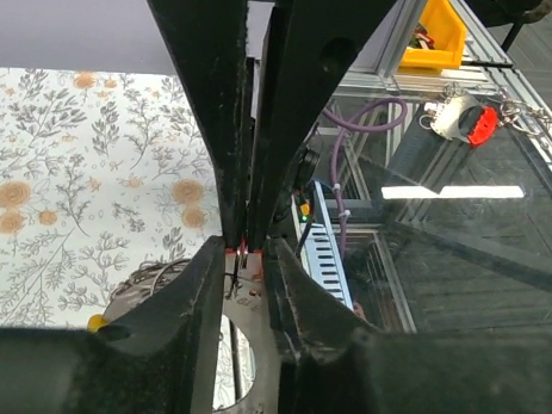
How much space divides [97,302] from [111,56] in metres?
0.436

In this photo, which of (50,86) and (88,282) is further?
(50,86)

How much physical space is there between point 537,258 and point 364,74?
0.398 metres

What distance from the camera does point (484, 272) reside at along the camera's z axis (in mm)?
582

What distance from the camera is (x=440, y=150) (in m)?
0.716

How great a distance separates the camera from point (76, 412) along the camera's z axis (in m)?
0.030

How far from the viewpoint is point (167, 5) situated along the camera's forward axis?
7.8cm

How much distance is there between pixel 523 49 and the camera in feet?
9.462

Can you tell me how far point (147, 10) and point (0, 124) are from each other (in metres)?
0.267

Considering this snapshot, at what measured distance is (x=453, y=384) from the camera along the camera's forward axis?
32 millimetres

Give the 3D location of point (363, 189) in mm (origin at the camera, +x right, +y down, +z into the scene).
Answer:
(117, -25, 634)

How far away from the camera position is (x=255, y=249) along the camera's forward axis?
0.144 metres

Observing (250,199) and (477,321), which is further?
(477,321)

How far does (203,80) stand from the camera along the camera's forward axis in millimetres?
95

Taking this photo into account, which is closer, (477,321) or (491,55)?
(477,321)

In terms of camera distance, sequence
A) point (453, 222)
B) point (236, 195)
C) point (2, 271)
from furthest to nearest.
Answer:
point (453, 222) → point (2, 271) → point (236, 195)

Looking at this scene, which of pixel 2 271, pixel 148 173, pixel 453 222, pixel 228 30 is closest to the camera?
pixel 228 30

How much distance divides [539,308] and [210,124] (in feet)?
1.893

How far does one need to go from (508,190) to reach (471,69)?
0.310m

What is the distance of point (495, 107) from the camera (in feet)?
2.674

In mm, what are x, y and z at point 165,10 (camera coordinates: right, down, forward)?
(-19, -34, 79)

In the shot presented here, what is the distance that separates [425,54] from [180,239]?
0.559 metres

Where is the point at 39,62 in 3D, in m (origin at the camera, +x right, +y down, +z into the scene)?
(-0.377, -0.230, 0.710)
